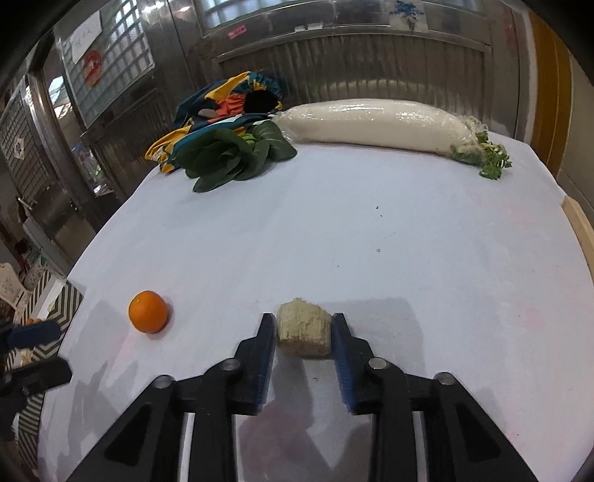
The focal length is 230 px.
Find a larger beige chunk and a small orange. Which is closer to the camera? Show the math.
Larger beige chunk: at (304, 325), depth ≈ 10.8 cm
Small orange: at (147, 310), depth ≈ 14.0 cm
Compare the depths: 10.8 < 14.0
Closer to the camera: larger beige chunk
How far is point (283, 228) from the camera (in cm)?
19.8
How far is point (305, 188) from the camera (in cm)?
23.2
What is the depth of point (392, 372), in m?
0.070
